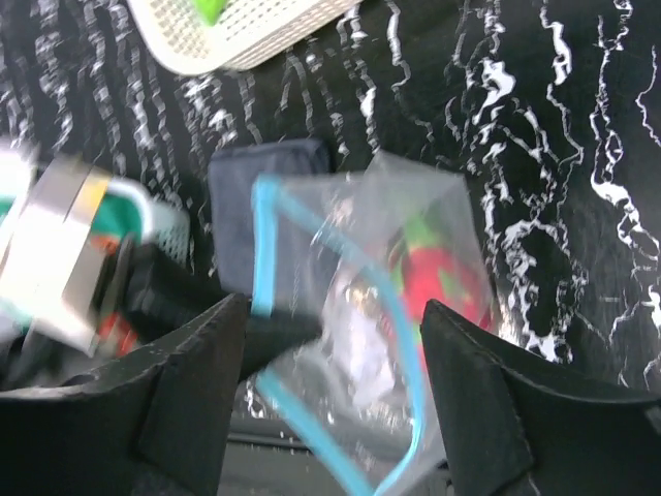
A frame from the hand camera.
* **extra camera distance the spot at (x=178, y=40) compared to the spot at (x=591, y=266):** 73mm
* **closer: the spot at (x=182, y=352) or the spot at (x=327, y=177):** The spot at (x=182, y=352)
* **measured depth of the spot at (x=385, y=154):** 419mm
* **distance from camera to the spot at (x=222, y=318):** 119mm
